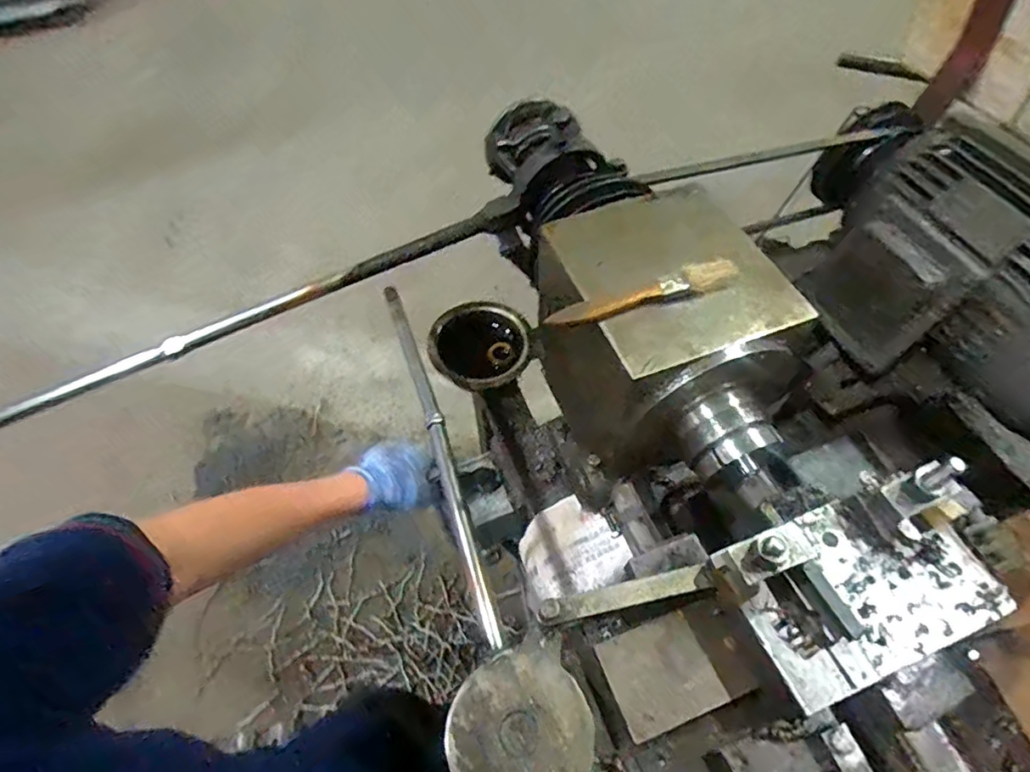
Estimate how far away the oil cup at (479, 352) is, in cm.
73.4
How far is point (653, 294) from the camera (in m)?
0.413
